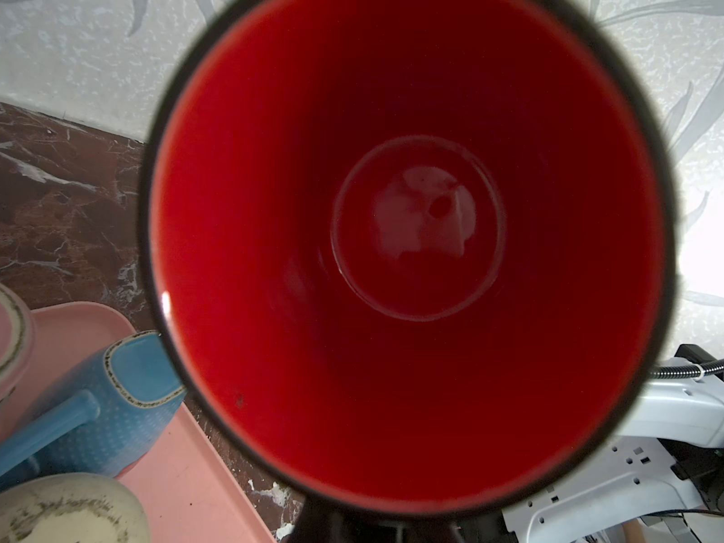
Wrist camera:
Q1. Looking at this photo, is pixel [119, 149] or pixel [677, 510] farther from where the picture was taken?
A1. Pixel [119, 149]

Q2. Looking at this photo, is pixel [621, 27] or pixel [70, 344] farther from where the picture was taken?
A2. Pixel [621, 27]

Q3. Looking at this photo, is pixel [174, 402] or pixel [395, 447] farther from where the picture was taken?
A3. Pixel [174, 402]

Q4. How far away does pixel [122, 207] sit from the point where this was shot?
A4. 42.0 cm

